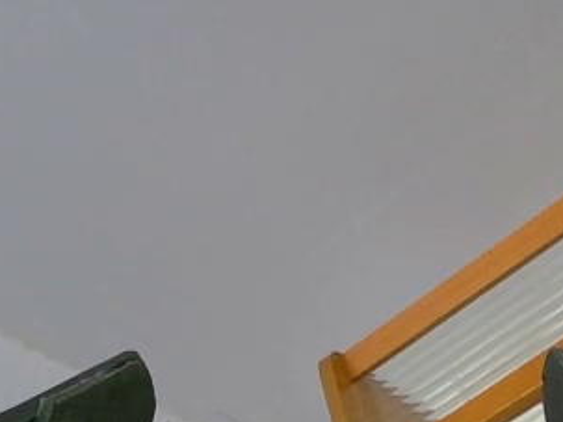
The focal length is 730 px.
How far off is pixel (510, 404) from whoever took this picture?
368 mm or so.
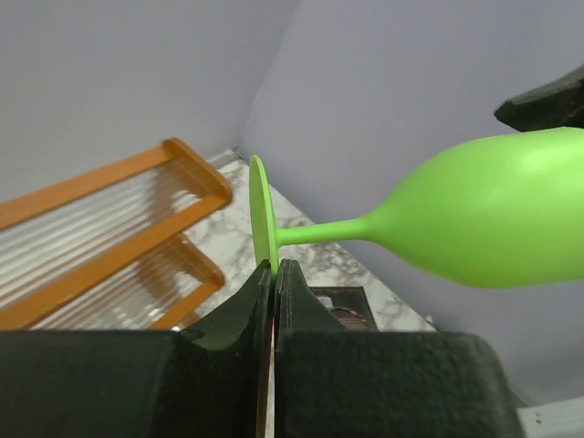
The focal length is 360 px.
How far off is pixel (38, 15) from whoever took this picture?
377 mm or so.
